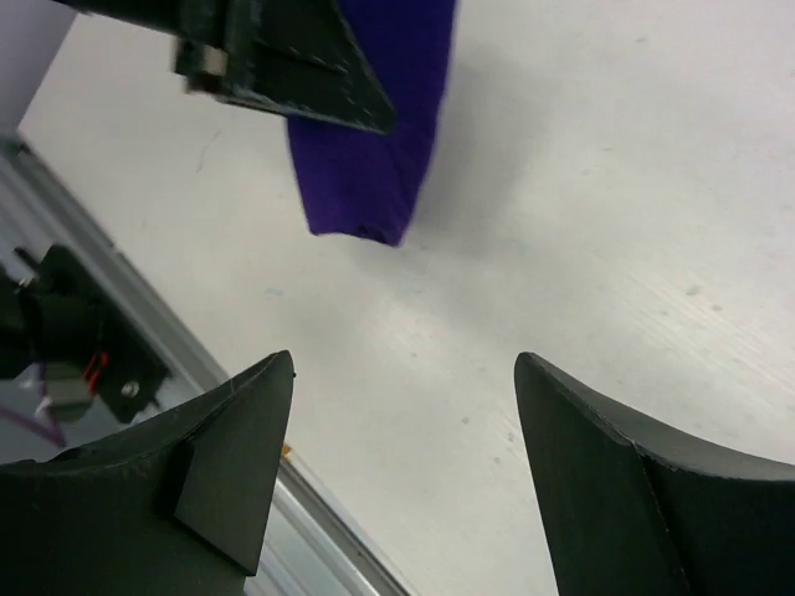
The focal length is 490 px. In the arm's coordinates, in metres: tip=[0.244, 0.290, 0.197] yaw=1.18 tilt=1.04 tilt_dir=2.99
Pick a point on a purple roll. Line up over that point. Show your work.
Purple roll: at (374, 137)
Spot straight below the gripper: (514, 363)
Gap right in the picture ≈ -0.043 m
Gap up in the picture ≈ 0.111 m
Picture right, in the arm's axes = (cos(yaw), sin(yaw)) = (cos(1.18), sin(1.18)) = (0.381, 0.925)
Picture up, in the arm's axes = (-sin(yaw), cos(yaw)) = (-0.925, 0.381)
Move = gap right × picture right + gap up × picture up = -0.043 × (0.381, 0.925) + 0.111 × (-0.925, 0.381) = (-0.119, 0.003) m
Target = tip + move = (0.244, 0.290) + (-0.119, 0.003) = (0.125, 0.293) m
Distance to move = √((-0.119)² + 0.003²) = 0.119 m
Lined up before the move (within 0.02 m)? 0.119 ≥ 0.02, so no
